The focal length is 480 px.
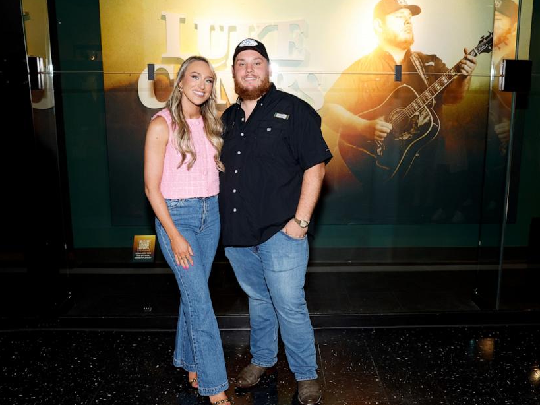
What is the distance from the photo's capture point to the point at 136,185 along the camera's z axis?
3515 millimetres

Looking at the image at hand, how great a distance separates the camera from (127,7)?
11.3ft

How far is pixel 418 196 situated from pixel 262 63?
6.79 feet

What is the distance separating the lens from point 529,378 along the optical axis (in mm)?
2468

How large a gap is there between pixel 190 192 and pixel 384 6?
2.39m

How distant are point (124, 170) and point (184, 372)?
1.55 meters

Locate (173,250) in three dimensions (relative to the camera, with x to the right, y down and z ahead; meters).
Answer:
(-0.43, 0.21, 2.16)

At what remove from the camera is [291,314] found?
2.29 m

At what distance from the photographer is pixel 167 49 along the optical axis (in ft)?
11.5

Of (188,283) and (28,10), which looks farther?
(28,10)

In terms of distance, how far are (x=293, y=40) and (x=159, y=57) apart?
0.97 metres

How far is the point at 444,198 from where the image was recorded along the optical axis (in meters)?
3.74

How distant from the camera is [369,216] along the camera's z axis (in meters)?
3.82

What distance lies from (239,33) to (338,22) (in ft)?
2.46

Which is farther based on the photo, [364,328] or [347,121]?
[347,121]

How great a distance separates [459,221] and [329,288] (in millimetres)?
1186

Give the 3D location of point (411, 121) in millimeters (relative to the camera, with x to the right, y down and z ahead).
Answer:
(1069, -609, 3607)

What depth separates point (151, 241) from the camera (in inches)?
138

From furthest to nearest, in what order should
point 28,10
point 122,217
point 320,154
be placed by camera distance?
point 122,217, point 28,10, point 320,154

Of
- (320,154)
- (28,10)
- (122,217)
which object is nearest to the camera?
(320,154)

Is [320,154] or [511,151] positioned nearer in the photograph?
[320,154]

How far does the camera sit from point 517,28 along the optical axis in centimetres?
286

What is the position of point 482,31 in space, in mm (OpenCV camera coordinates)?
(1544, -1241, 3449)
